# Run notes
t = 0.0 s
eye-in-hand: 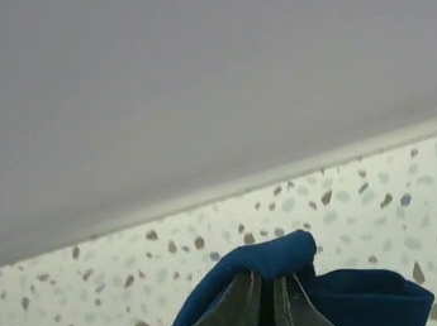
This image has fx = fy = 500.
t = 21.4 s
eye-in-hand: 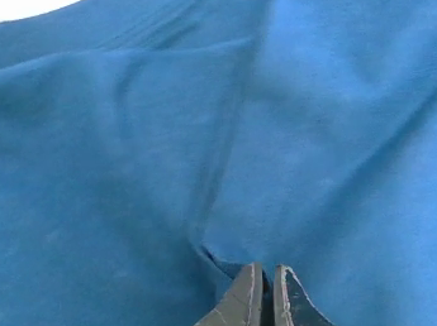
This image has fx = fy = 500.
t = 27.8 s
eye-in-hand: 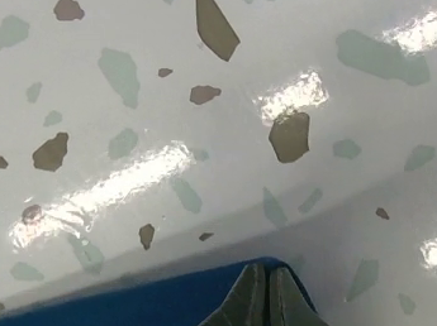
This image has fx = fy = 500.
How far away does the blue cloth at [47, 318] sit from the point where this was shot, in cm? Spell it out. Twenty centimetres
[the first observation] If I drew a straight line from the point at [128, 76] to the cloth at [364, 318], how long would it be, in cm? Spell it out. Forty-three centimetres
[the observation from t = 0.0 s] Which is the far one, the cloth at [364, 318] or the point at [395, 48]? The point at [395, 48]
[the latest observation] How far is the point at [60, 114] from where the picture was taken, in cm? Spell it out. Nineteen centimetres
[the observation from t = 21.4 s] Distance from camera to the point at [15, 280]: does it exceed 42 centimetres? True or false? False
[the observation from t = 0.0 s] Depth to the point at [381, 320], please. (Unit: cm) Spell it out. Fifteen centimetres
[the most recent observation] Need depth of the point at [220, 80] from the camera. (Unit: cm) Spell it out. Eighteen centimetres
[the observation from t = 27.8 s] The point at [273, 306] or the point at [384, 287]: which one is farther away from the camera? The point at [384, 287]
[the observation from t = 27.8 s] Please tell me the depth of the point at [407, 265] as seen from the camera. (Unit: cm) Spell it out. Seventeen centimetres
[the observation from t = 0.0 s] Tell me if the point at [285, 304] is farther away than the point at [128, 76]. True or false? False
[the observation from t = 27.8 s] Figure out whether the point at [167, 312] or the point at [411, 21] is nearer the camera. The point at [411, 21]
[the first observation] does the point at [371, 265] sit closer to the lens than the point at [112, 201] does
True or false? True
